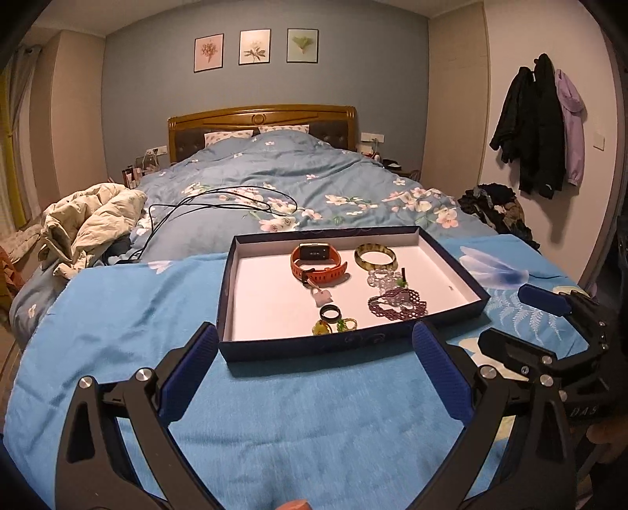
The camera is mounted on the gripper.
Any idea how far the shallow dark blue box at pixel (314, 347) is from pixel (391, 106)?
about 2589 millimeters

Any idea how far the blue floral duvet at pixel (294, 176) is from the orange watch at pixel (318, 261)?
about 910 millimeters

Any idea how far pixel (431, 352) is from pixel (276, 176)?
about 1096 millimeters

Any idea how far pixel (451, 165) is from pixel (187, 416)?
about 2508 millimeters

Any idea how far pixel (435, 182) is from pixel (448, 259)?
about 2355 millimeters

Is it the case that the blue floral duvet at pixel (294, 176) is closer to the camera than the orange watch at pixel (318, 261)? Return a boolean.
false

